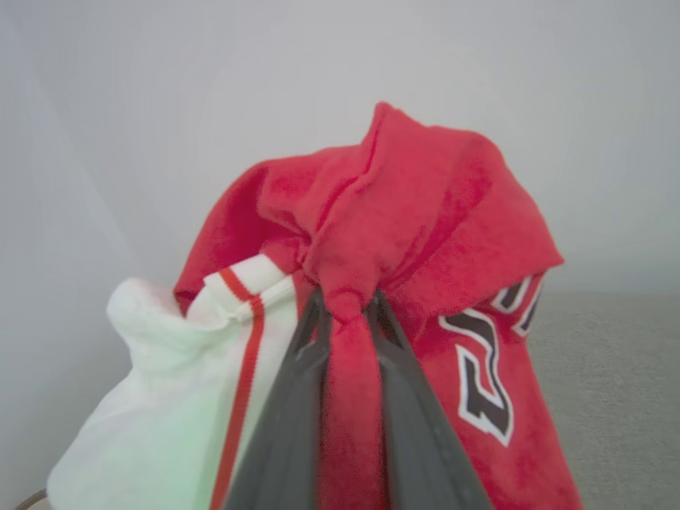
the spot at pixel (567,361) depth value = 31.4 cm
the spot at pixel (232,53) depth value = 42.0 cm
the spot at pixel (426,29) depth value = 37.1 cm
the spot at pixel (661,249) depth value = 48.8 cm
the spot at pixel (637,460) depth value = 24.2 cm
the spot at pixel (6,61) depth value = 40.7 cm
depth of the spot at pixel (273,44) = 40.5 cm
the spot at pixel (637,460) → the spot at pixel (661,249) length = 39.2 cm
